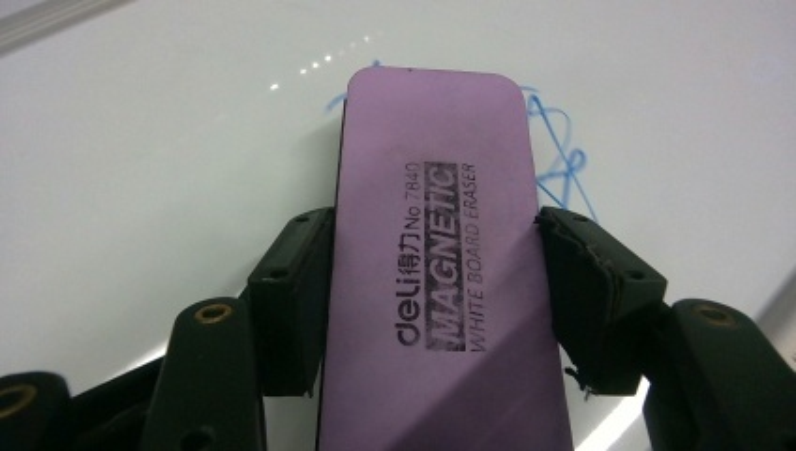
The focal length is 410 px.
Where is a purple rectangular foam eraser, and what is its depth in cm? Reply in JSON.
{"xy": [443, 382], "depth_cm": 7.6}
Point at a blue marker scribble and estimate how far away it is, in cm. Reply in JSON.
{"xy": [567, 164], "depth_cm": 14.1}
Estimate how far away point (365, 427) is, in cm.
7.2
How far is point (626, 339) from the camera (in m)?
0.068
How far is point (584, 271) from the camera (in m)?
0.073
